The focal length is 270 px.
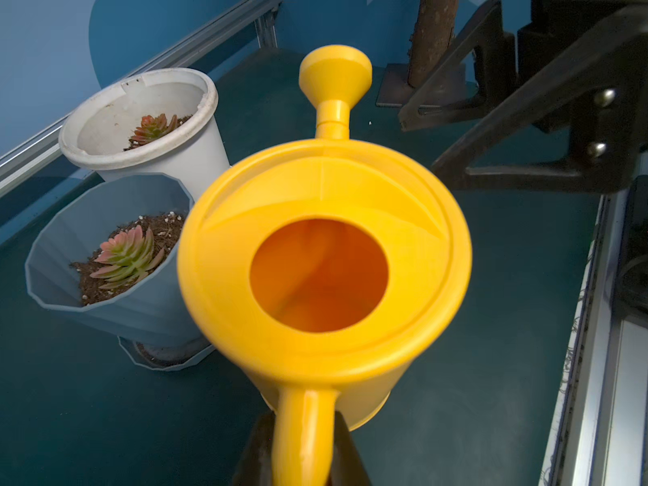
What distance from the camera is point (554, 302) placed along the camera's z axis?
0.294 meters

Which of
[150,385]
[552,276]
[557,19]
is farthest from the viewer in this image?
[552,276]

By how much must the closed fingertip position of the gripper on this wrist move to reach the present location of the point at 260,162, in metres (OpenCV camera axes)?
(-0.016, -0.083, 0.005)

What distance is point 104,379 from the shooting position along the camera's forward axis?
0.861 ft

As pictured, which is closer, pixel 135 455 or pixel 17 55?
pixel 135 455

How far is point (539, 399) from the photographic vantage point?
0.802 ft

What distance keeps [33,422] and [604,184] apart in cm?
47.8

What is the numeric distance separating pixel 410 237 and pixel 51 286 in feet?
0.880

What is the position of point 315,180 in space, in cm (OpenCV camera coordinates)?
(-0.3, -1.9, 9.3)

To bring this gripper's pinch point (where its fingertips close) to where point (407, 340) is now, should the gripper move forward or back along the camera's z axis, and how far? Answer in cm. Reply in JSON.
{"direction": "back", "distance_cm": 2.5}

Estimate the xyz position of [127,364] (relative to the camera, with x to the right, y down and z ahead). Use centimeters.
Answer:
(-21.4, 12.3, 27.1)

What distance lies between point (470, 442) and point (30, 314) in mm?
504

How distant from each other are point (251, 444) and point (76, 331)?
1.168 feet

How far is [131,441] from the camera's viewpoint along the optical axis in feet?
0.757

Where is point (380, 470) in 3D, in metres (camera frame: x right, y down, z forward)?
(0.046, 0.177, 0.218)

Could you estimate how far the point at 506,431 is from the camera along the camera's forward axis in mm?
232

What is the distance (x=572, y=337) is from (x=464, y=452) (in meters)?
0.152

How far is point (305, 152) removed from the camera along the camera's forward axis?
0.100 metres

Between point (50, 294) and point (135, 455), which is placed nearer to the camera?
point (50, 294)

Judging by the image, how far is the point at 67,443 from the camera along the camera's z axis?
230 mm

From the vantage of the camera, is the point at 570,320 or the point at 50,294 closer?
the point at 50,294

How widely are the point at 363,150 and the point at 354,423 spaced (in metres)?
0.103

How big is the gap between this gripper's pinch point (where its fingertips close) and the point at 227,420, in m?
0.198

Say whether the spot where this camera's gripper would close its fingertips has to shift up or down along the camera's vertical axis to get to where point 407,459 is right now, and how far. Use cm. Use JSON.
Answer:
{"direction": "down", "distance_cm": 11.3}

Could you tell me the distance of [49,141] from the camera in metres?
0.376

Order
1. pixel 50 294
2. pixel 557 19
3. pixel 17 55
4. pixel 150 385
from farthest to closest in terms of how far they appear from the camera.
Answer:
pixel 17 55
pixel 150 385
pixel 50 294
pixel 557 19

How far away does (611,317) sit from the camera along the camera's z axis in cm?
28.0
